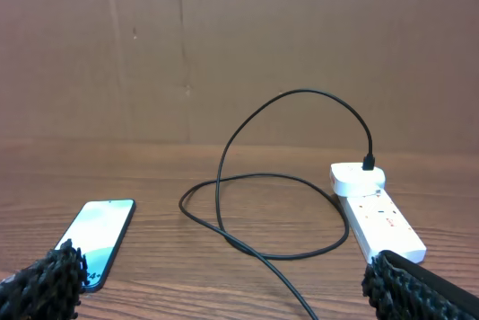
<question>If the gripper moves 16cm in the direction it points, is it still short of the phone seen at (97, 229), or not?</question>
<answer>Yep</answer>
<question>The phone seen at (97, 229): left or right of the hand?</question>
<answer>left</answer>
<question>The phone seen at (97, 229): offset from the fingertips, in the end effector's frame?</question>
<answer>17.9cm to the left, 17.1cm down, 23.1cm forward</answer>
